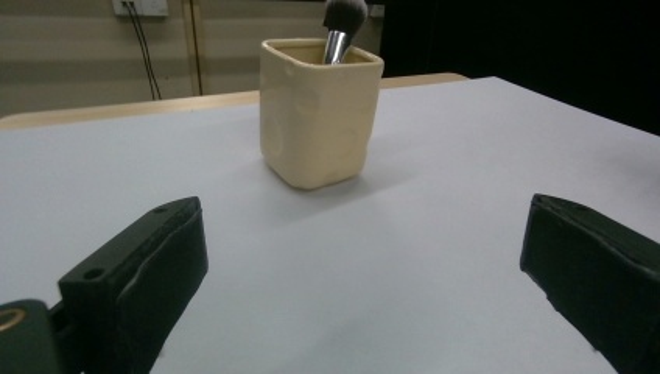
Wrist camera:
<question>Tell me the distance from the viewpoint to the dark-headed brush at [343, 24].
A: 13 cm B: 28 cm</question>
<answer>B</answer>
<question>Which is nearer to the camera, would you say: pixel [105, 86] or the cream square cup at [321, 111]?
A: pixel [105, 86] B: the cream square cup at [321, 111]</question>
<answer>B</answer>
<question>How far away from the viewer does pixel [315, 91] sit?
A: 91 cm B: 24 cm C: 177 cm D: 47 cm</question>
<answer>B</answer>
